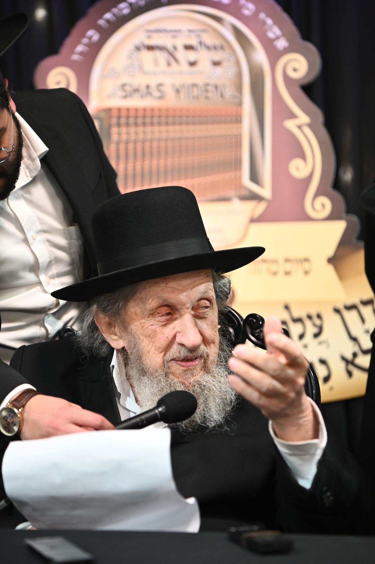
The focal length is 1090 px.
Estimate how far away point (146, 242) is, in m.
1.630
